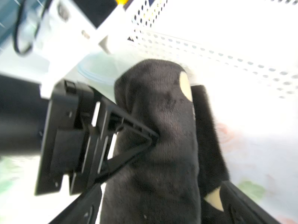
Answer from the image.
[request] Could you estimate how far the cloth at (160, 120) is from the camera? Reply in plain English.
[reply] That's 147 mm.
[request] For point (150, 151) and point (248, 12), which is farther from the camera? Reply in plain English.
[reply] point (248, 12)
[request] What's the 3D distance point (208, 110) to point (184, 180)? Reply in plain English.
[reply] That's roughly 151 mm.
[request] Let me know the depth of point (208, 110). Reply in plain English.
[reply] It's 235 mm away.
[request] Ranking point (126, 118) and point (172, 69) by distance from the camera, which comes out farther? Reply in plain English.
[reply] point (172, 69)
